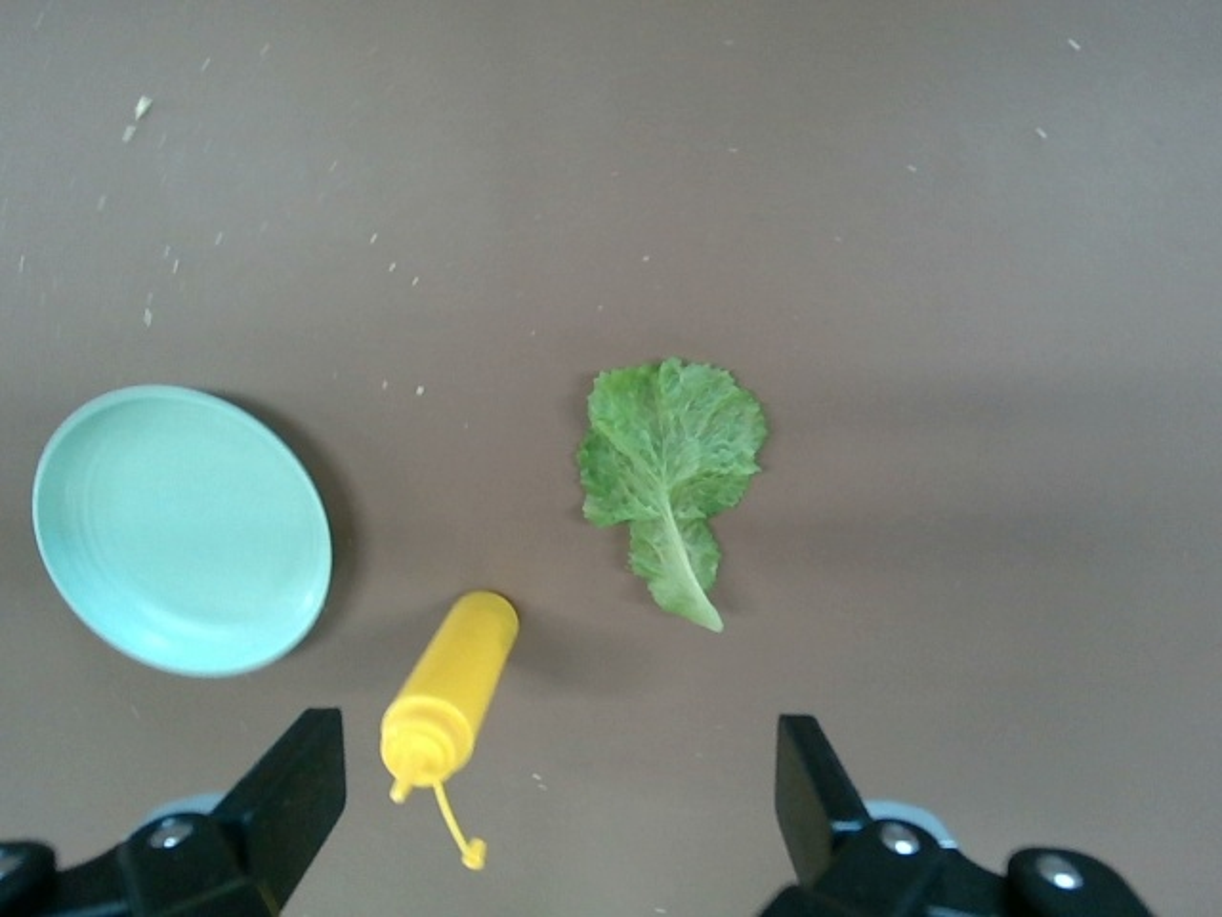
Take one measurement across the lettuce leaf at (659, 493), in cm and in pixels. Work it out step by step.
Actual size ≈ 13.8 cm
Opposite edges: (641, 576), (689, 364)
Apparent size = √((689 − 641)² + (576 − 364)²) = 217 px
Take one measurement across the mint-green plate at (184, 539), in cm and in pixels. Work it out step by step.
Actual size ≈ 20.0 cm
Opposite edges: (69, 417), (294, 643)
Apparent size = √((294 − 69)² + (643 − 417)²) = 319 px
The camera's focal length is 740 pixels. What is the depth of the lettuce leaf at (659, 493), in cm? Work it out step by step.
Depth = focal length × actual size ÷ apparent size = 740 × 13.8 ÷ 217 = 47.1 cm
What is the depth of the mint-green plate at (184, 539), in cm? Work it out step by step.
Depth = focal length × actual size ÷ apparent size = 740 × 20.0 ÷ 319 = 46.4 cm
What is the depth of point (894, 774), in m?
0.523
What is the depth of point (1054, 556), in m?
0.472
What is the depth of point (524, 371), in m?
0.461
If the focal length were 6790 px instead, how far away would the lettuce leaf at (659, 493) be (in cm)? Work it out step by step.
Depth = focal length × actual size ÷ apparent size = 6790 × 13.8 ÷ 217 = 431.8 cm
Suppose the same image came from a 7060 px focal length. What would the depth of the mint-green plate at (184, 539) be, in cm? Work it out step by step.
Depth = focal length × actual size ÷ apparent size = 7060 × 20.0 ÷ 319 = 442.6 cm
